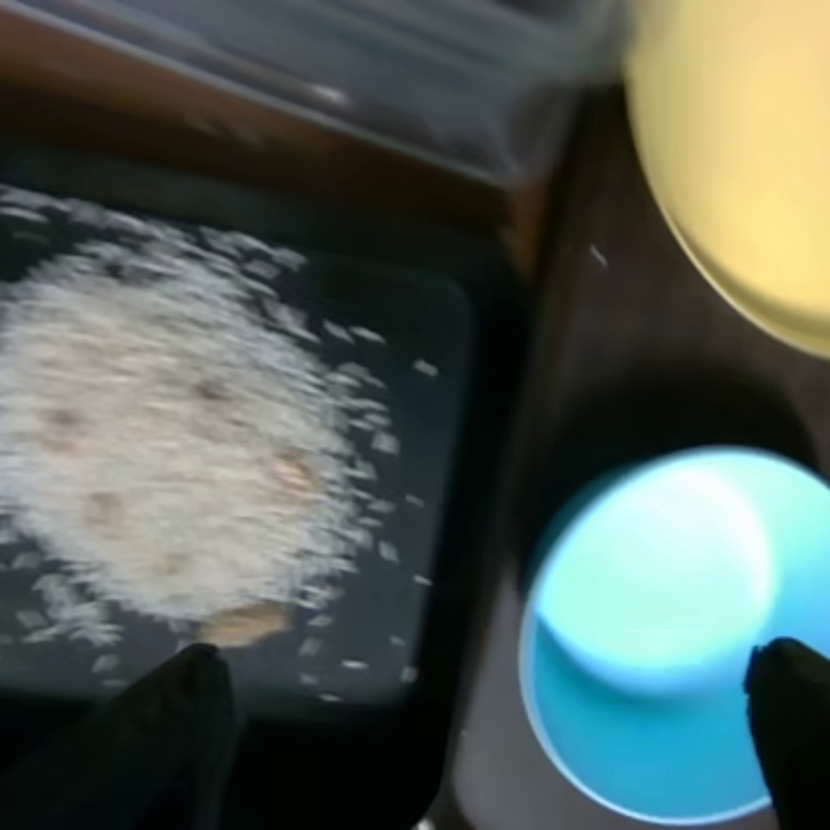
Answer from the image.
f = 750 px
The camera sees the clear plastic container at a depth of 238mm.
